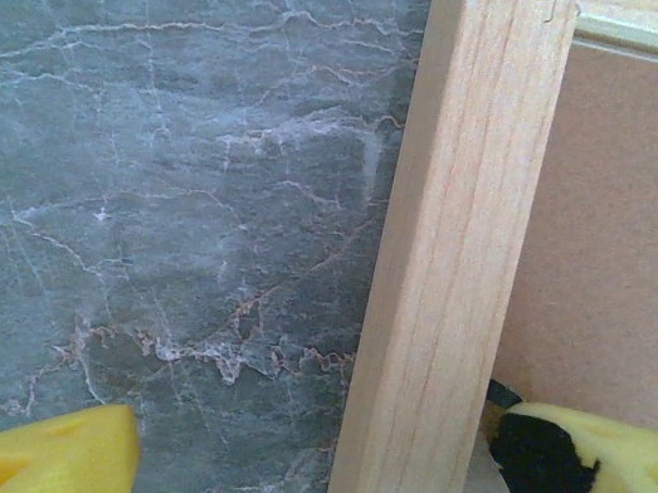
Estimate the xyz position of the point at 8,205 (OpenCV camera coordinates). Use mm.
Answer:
(-65, -8, 97)

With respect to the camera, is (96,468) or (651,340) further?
(651,340)

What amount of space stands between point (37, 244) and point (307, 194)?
5.6 cm

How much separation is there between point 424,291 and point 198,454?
64 mm

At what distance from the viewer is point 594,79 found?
0.311 ft

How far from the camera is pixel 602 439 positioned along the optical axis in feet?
0.242

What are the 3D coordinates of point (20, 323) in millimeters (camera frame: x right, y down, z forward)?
(-64, 16, 100)

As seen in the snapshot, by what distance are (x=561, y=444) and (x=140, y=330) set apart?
81 millimetres

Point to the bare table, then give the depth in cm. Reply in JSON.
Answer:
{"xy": [149, 169], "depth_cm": 9.8}

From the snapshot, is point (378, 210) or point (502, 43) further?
point (378, 210)

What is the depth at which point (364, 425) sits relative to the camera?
0.086 m

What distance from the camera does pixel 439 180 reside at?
7.9 centimetres

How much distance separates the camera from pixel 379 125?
101 millimetres

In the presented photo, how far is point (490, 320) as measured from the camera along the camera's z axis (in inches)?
3.23

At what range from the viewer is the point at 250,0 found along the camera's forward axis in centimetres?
9.6

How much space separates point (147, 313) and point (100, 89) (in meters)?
0.046

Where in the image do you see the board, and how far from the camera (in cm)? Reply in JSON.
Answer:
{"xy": [625, 232], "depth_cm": 10.2}

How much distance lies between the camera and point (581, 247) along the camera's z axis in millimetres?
102
